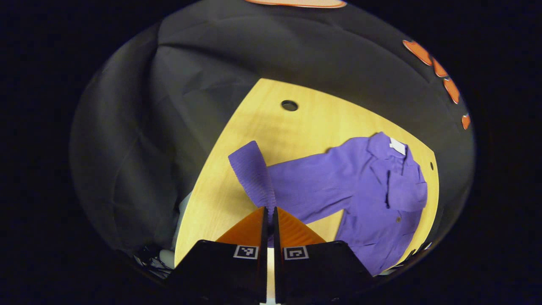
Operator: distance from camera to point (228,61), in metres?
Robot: 0.406 m
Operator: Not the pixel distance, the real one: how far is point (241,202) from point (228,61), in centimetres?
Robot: 57.4 cm
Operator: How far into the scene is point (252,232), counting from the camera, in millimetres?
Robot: 88 mm
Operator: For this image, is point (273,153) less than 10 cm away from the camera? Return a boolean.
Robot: False
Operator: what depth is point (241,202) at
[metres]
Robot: 0.267 m
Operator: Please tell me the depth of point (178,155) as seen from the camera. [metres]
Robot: 0.700 m
